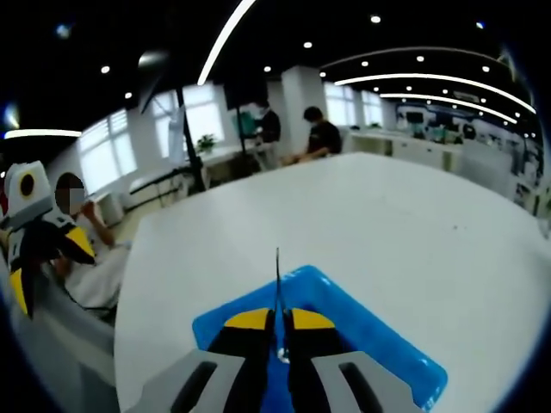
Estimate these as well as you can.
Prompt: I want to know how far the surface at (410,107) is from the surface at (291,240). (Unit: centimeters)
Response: It's about 625.5 centimetres.

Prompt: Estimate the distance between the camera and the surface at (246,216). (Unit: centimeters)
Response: Approximately 40.9 centimetres.

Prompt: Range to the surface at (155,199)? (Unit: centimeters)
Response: I'd estimate 325.1 centimetres.

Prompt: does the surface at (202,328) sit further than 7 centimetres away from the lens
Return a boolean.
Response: true

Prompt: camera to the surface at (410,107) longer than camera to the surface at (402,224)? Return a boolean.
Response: true

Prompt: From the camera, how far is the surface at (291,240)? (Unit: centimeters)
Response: I'd estimate 30.3 centimetres.

